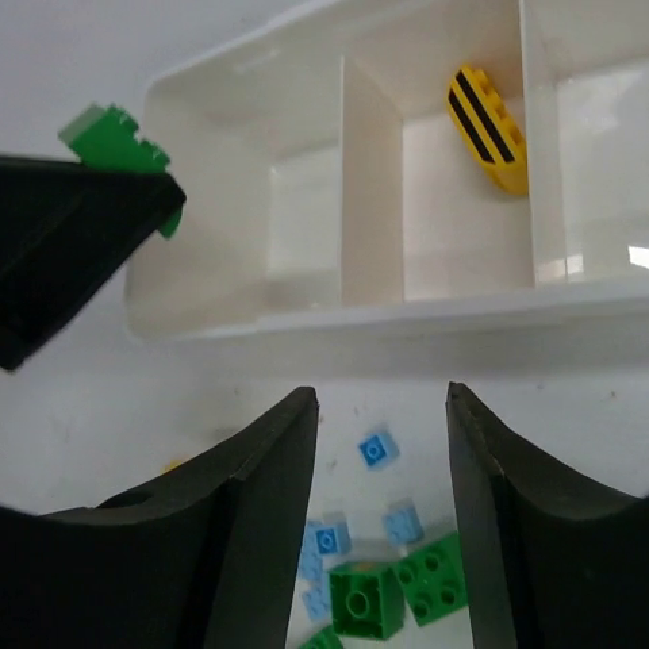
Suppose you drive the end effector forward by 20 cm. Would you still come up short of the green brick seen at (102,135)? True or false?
False.

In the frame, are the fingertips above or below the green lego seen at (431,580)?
Above.

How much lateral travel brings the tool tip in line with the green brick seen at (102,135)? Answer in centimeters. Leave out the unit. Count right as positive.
-10.3

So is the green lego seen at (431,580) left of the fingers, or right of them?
right

